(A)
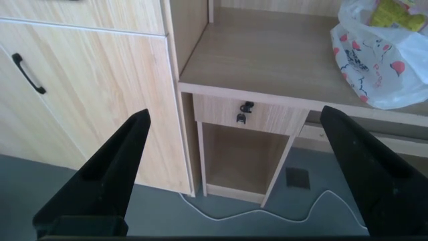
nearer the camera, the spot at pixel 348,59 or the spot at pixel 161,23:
the spot at pixel 161,23
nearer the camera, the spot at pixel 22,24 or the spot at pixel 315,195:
the spot at pixel 22,24
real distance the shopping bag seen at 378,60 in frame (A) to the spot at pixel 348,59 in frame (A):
2.8 in
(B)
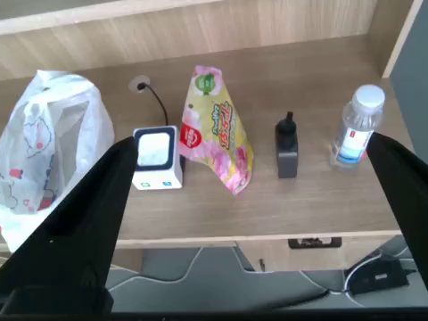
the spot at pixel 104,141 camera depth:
24.7 in
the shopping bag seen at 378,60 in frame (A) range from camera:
16.8 in
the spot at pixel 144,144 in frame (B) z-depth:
23.1 in
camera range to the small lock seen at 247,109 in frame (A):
20.3 in
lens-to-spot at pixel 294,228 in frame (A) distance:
36.5 in
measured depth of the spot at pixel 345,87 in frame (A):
19.6 in
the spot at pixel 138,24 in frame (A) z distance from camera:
16.4 in
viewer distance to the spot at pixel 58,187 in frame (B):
23.7 in
